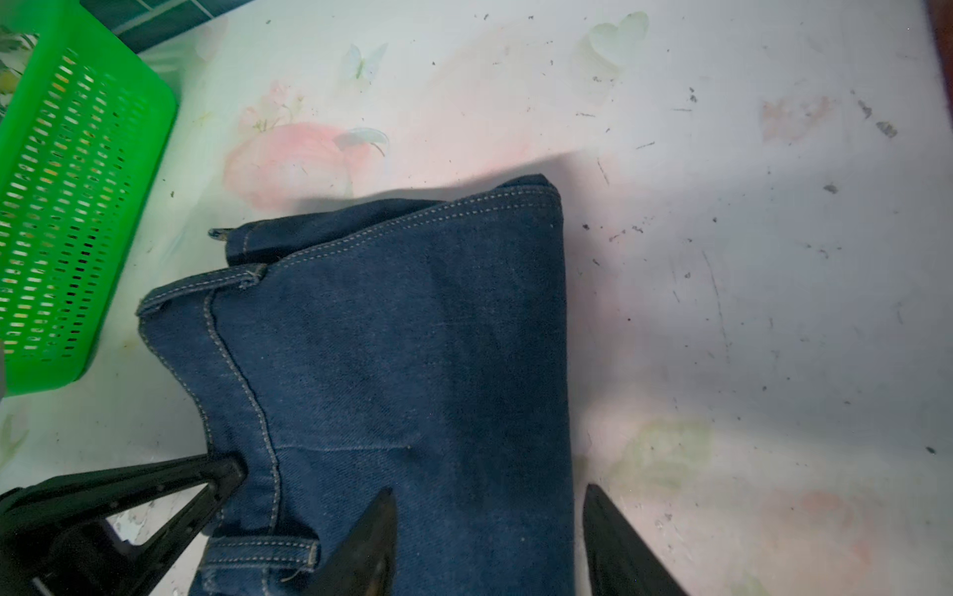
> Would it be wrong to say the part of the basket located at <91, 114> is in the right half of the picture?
Yes.
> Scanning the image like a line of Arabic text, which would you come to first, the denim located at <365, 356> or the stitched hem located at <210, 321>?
The denim.
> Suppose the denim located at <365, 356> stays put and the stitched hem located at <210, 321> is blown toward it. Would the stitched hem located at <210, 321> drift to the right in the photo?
Yes.
